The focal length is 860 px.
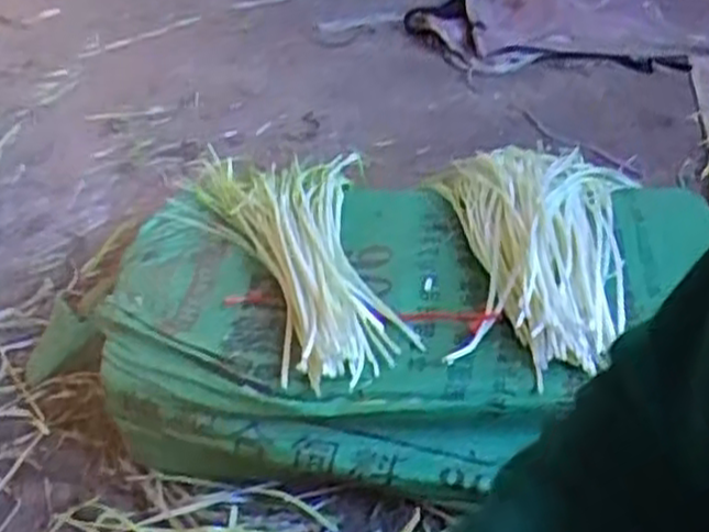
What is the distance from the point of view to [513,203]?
0.933m

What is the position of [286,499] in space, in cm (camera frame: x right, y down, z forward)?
(-6.8, 23.2, 85.3)

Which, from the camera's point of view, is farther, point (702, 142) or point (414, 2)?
point (414, 2)

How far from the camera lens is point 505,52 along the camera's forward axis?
175.5 centimetres

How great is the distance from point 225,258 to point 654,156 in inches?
31.59

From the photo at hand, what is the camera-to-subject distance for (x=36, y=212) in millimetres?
1316

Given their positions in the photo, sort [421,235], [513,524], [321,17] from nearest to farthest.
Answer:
[513,524], [421,235], [321,17]

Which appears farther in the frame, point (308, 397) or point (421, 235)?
point (421, 235)

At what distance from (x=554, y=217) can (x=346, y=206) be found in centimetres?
23.9

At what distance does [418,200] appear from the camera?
3.349 ft

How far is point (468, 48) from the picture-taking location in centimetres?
177.7

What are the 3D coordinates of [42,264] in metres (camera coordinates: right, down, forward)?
(-0.432, -0.002, 1.174)

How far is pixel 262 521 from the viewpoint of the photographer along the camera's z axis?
84.3 centimetres

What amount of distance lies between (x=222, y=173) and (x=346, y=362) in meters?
0.442

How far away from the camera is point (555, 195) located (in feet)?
3.028

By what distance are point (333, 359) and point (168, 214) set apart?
0.318 metres

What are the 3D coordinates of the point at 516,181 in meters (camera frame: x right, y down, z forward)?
(0.180, -0.094, 0.971)

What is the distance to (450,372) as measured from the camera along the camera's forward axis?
807 mm

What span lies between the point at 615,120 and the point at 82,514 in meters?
1.199

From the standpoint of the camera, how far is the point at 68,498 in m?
0.892

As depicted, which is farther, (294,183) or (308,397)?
(294,183)

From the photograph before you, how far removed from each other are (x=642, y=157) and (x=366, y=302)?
74.2cm

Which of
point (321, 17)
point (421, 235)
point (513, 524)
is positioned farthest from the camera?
point (321, 17)
